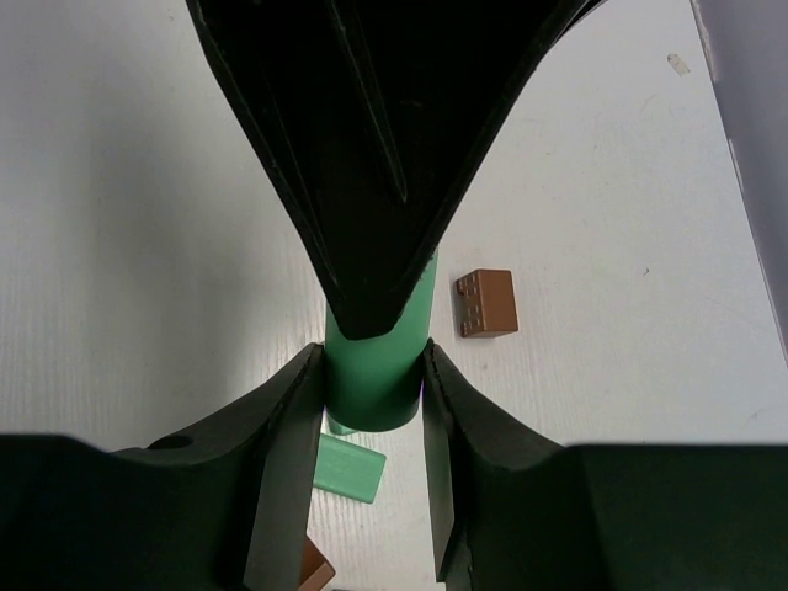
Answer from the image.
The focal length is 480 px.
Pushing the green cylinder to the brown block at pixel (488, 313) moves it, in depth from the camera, farther
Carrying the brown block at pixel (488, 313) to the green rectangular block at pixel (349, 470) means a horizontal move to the left in the frame.
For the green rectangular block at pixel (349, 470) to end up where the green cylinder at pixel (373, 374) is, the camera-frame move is 22 mm to the right, 81 mm up and 159 mm back.
